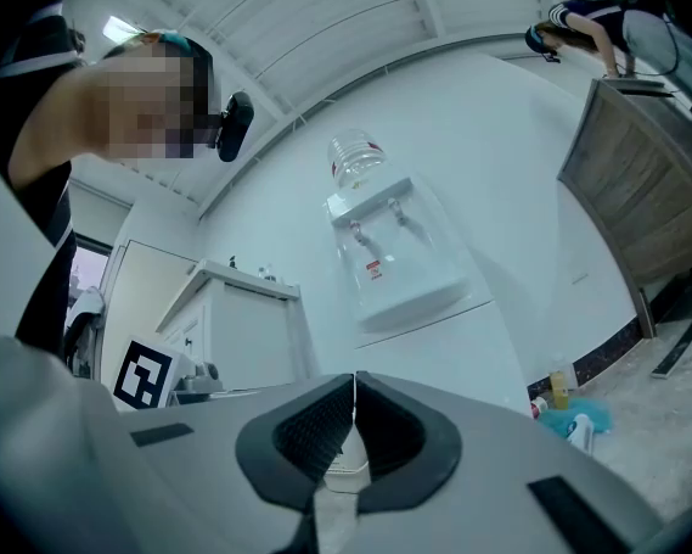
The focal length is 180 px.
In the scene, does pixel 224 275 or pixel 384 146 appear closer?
pixel 224 275

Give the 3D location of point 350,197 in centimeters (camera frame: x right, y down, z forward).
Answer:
(1.2, -22.1, 49.2)

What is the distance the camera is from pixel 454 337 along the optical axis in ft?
0.935

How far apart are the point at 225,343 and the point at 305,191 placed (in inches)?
41.47

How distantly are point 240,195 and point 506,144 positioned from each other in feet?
7.830

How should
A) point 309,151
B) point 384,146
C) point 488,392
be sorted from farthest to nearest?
point 309,151 > point 384,146 > point 488,392

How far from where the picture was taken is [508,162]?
575mm

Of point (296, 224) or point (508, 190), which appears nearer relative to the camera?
point (508, 190)

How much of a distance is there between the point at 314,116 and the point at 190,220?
214.5 cm

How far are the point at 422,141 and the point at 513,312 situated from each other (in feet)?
3.127

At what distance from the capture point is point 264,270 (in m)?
1.026

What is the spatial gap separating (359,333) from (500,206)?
0.729 m

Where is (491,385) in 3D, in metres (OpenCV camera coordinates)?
(0.244, 0.183, 0.230)

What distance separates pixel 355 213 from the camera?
485 millimetres

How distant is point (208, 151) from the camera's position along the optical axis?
1717mm

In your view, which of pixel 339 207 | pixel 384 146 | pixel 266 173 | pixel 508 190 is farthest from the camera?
pixel 266 173

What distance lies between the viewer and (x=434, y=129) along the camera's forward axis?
0.823 m

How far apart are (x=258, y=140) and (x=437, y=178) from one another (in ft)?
6.544

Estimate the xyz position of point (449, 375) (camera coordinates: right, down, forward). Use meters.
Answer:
(0.180, 0.174, 0.272)

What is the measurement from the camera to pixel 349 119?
49.59 inches

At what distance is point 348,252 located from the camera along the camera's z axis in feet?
1.581

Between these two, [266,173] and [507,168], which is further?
[266,173]

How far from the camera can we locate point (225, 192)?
2194mm
